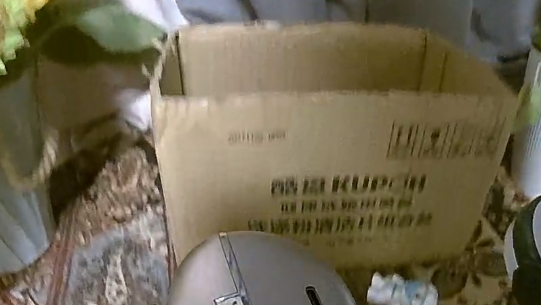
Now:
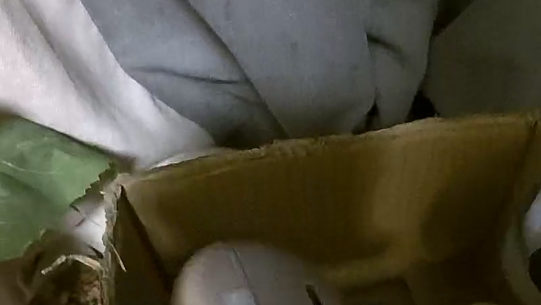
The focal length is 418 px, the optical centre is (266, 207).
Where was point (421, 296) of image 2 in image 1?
hidden
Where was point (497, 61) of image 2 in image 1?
[406, 9]
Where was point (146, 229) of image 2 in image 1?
[184, 63]
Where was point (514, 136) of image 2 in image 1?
[410, 42]
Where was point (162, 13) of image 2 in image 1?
out of view
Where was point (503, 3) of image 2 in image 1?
out of view
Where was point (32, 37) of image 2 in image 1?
out of view
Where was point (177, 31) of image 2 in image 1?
out of view
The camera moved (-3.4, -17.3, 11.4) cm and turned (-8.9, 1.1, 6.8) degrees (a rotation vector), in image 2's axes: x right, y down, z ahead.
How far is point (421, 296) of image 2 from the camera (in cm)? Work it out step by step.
In image 1: hidden, so can't triangulate
Estimated depth ≈ 27.6 cm
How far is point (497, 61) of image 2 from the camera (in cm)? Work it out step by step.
In image 1: (406, 9)
Lens distortion: too large to triangulate
Estimated depth ≈ 20.9 cm
